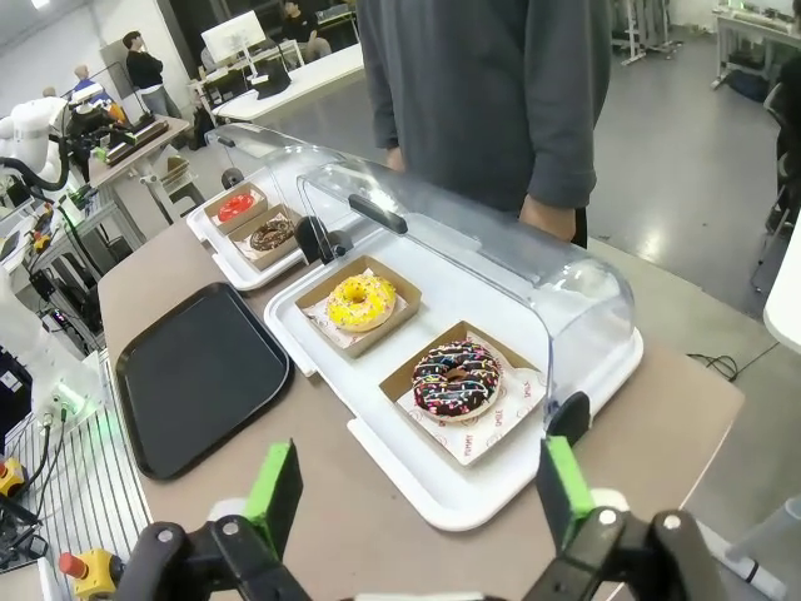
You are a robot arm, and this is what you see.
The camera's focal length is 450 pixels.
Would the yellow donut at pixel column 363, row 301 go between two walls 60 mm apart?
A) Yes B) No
B
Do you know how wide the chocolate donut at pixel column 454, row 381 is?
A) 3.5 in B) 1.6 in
A
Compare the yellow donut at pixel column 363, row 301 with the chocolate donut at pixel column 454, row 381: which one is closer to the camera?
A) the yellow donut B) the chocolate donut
B
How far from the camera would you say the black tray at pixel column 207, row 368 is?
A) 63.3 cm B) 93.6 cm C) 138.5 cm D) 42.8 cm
A
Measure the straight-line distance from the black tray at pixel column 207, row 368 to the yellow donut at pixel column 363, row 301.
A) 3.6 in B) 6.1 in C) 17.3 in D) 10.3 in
D
